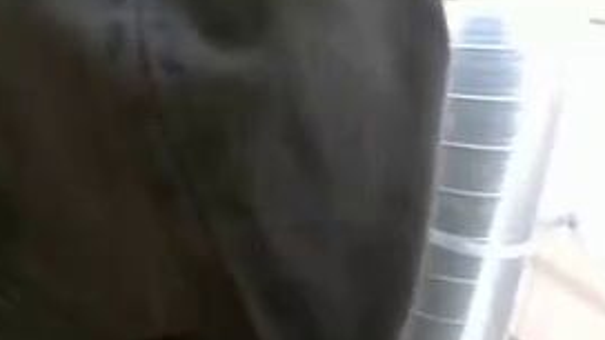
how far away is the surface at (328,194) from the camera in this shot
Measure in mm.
105
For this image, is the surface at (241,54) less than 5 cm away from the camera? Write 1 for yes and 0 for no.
0
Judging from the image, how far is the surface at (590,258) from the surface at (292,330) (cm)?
226.8
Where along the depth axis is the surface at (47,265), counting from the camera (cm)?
11.5
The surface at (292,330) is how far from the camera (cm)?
10.0
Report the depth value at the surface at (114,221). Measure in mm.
107
